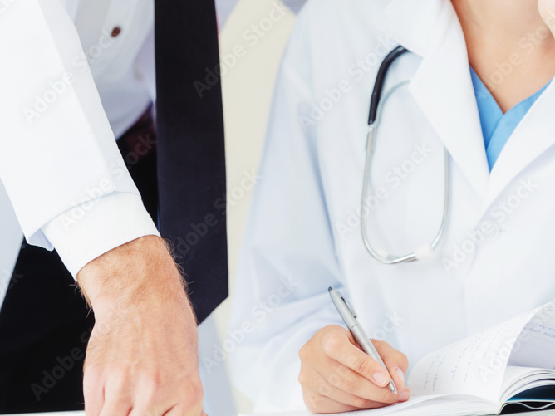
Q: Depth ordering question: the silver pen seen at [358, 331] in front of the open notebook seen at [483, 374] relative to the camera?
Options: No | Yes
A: No
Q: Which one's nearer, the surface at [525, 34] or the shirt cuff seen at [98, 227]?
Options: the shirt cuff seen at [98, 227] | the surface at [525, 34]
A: the shirt cuff seen at [98, 227]
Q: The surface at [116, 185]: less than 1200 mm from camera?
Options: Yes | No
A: Yes
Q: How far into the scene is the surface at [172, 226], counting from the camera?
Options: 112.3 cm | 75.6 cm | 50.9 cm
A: 112.3 cm
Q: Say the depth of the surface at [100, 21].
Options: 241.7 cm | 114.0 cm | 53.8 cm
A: 114.0 cm
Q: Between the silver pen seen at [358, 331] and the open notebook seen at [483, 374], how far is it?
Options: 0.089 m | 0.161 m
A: 0.161 m
